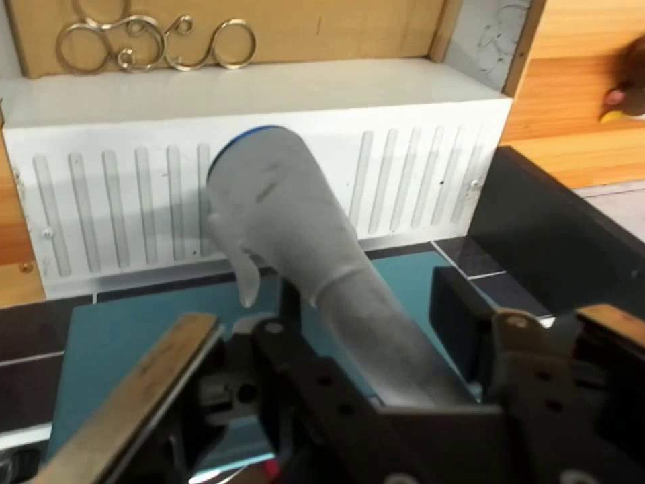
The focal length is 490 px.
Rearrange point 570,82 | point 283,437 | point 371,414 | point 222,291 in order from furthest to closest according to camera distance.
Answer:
point 570,82, point 222,291, point 283,437, point 371,414

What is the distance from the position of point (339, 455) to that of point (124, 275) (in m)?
0.281

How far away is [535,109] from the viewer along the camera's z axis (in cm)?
37.0

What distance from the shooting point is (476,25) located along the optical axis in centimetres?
37.6

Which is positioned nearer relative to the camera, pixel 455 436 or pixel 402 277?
pixel 455 436

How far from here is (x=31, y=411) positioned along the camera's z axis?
24.6cm

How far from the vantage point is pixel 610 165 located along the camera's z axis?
43.4 centimetres

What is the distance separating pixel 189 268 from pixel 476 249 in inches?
8.79

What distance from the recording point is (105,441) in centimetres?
8.3

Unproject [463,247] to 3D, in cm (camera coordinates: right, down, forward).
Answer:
(11.2, 0.4, 40.3)

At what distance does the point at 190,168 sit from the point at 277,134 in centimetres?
5.7

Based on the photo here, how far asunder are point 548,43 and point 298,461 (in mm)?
343

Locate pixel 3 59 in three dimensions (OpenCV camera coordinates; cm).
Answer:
(-18.3, -10.5, 27.0)

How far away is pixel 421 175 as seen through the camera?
0.366 m

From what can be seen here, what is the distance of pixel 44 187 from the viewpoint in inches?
10.61

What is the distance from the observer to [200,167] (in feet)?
0.975

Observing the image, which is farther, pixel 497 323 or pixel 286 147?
pixel 286 147

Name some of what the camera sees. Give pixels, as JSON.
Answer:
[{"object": "nozzle", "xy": [281, 194]}]
